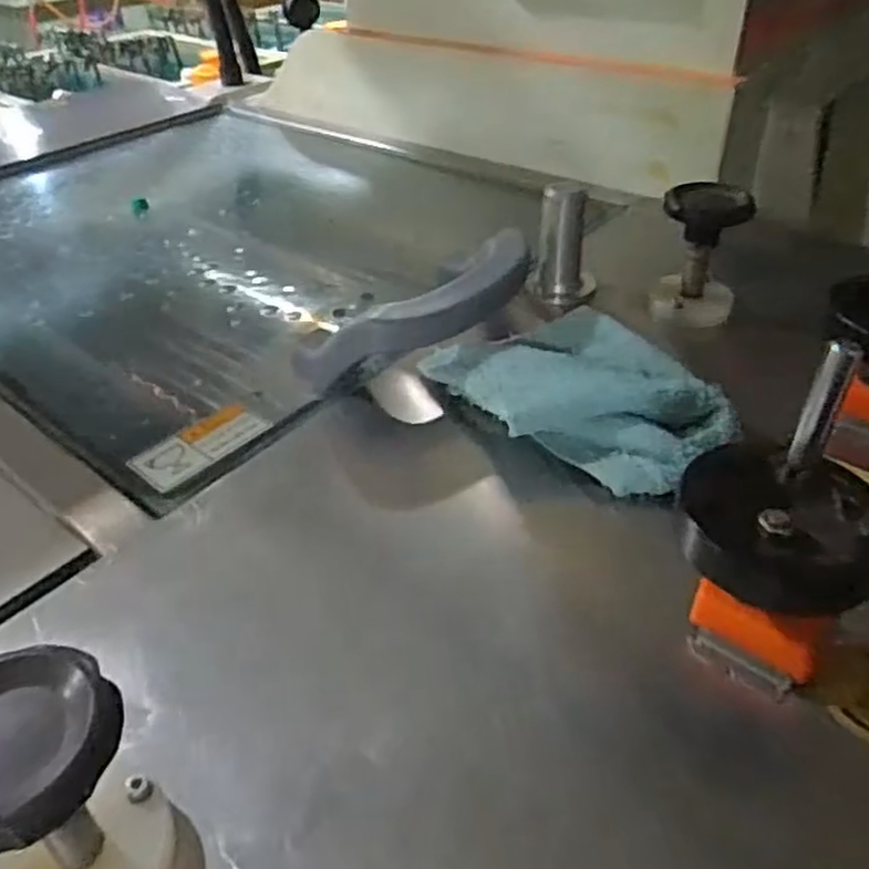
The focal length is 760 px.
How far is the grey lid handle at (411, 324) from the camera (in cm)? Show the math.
Endpoints: (307, 384), (530, 254)
Actual size ≈ 21.8 cm
Size in the image = √((530 - 307)² + (384 - 254)²) = 258 px
Depth = focal length · actual size / size in the image = 760 · 21.8 / 258 = 64.2 cm
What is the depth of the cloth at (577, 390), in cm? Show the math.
Endpoints: (444, 347), (673, 495)
Actual size ≈ 20.7 cm
Size in the image = √((673 - 444)² + (495 - 347)²) = 273 px
Depth = focal length · actual size / size in the image = 760 · 20.7 / 273 = 57.6 cm
